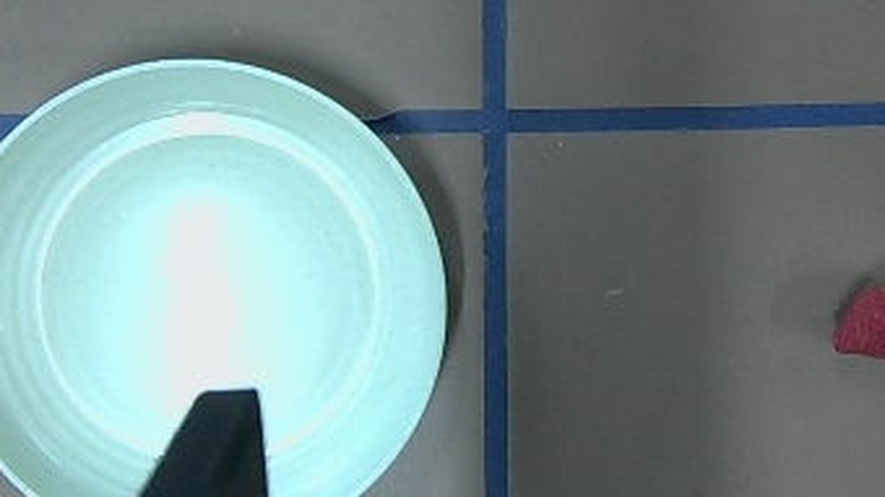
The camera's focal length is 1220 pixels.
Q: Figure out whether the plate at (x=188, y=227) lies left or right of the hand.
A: left
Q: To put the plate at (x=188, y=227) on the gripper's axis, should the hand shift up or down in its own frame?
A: down
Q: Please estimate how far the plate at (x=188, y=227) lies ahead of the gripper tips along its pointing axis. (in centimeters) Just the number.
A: 32.6
